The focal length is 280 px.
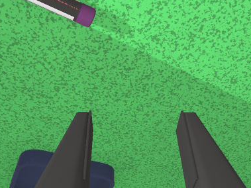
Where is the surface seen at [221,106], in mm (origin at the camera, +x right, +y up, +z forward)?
(117, -15, 343)

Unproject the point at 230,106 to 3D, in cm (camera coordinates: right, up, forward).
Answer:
(12.8, -1.6, 34.5)

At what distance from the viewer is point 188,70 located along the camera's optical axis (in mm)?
299

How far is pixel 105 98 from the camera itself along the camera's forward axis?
1.077 feet

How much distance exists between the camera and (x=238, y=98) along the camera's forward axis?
33.4 cm

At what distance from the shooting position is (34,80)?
0.996ft

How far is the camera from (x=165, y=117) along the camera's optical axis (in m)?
0.36

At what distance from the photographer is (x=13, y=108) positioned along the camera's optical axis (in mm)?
335

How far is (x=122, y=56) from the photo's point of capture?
28.3 cm

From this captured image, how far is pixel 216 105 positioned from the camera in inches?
13.47

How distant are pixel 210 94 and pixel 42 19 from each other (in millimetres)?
201

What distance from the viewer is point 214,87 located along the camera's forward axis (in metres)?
0.32

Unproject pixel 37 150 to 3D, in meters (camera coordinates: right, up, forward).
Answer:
(-0.126, -0.080, 0.399)

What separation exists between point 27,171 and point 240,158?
1.080 feet
